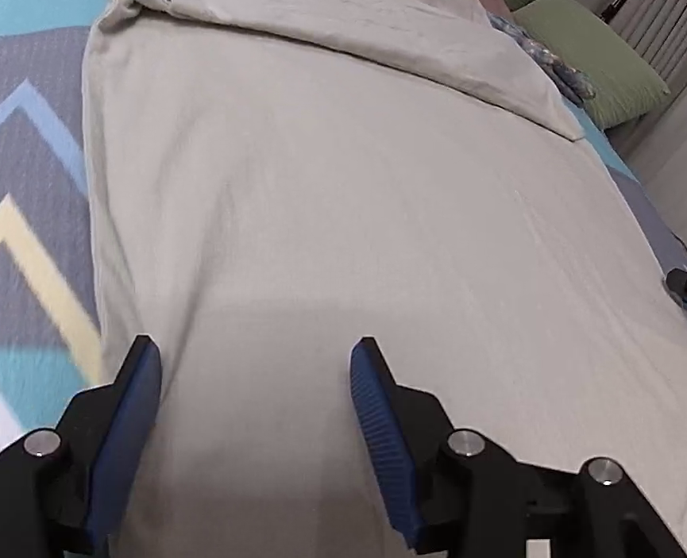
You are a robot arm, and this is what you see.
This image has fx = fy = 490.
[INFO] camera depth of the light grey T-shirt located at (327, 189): 0.186 meters
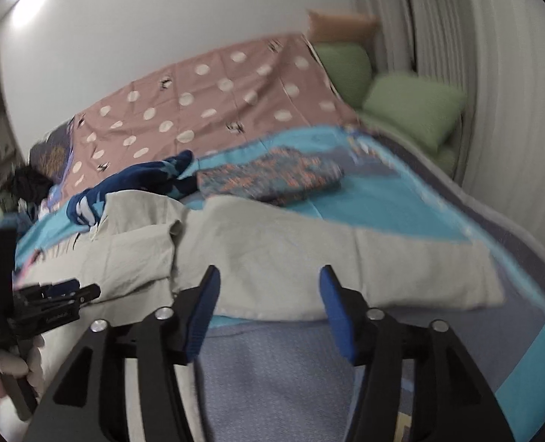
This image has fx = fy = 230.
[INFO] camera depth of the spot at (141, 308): 0.210 meters
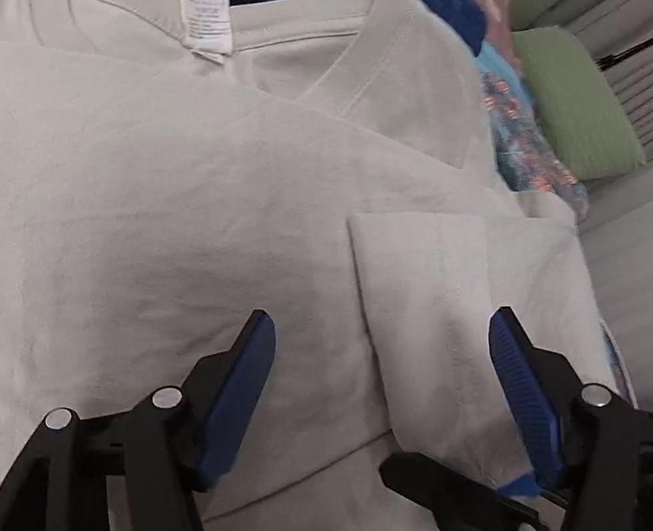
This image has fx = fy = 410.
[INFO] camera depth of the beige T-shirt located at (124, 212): 0.115 meters
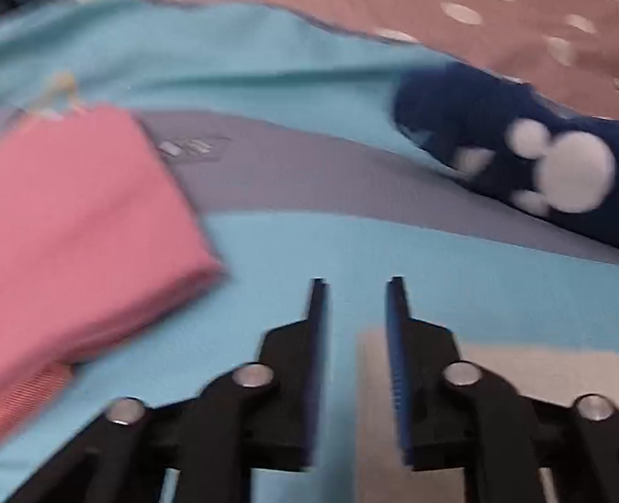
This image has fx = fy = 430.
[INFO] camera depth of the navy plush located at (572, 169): 0.283 meters
